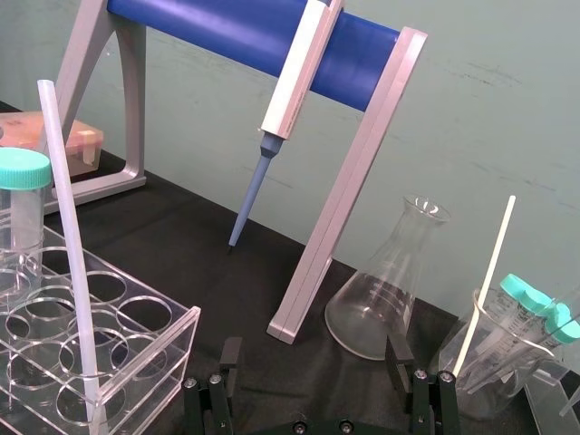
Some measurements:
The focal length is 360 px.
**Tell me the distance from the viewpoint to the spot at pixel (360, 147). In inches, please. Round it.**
12 inches

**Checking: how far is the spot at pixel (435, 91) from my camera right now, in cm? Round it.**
62 centimeters

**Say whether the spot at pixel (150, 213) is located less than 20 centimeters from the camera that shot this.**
No

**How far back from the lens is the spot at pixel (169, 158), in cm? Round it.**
85 centimeters

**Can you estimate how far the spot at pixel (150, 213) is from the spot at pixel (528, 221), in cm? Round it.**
64 centimeters

